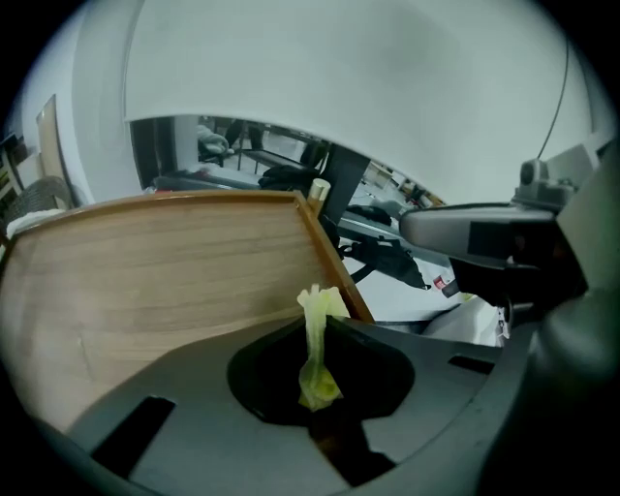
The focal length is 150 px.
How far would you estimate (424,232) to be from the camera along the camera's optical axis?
3.42 inches

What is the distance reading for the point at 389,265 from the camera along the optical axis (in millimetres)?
593

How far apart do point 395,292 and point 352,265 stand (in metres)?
0.27

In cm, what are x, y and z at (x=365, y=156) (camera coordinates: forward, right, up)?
(35.9, 15.1, 25.1)

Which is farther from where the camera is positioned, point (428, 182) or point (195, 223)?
point (428, 182)

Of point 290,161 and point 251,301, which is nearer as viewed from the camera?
point 251,301

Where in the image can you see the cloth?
(317, 333)

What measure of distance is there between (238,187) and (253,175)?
0.27 meters

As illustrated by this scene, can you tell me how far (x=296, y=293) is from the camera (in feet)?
0.41

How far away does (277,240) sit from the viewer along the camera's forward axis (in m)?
0.16

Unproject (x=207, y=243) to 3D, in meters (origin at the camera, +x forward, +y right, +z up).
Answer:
(0.128, -0.103, 0.002)

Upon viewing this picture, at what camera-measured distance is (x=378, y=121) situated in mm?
285

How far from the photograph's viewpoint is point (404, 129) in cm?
28.8

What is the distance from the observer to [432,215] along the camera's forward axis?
81 mm

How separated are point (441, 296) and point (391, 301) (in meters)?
0.41

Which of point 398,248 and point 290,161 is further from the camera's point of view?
point 290,161

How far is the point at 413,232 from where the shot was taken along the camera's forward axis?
0.09 metres

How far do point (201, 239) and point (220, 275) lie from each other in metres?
0.05
